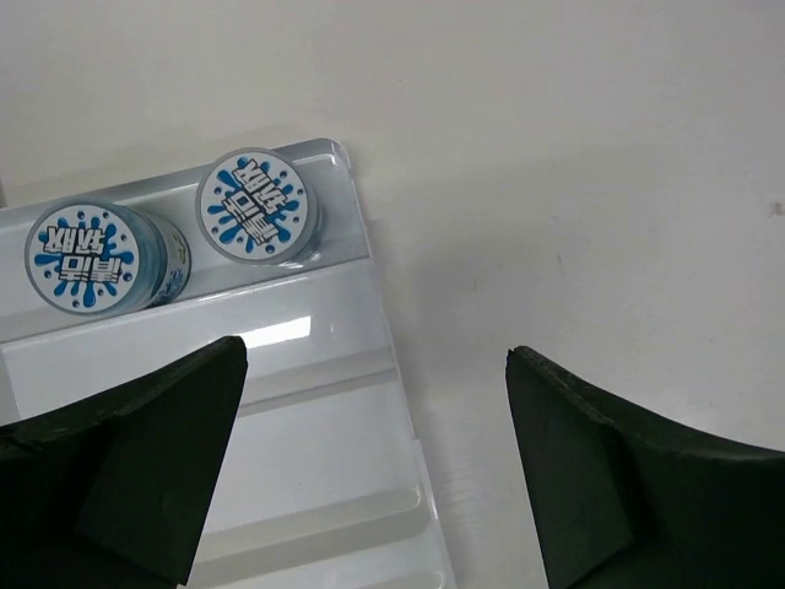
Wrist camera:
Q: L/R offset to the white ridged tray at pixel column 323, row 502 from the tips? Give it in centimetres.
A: Left: 4.3 centimeters
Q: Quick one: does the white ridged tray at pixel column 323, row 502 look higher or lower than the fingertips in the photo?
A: Lower
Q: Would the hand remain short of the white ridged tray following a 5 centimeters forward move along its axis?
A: No
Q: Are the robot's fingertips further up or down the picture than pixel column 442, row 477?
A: Up
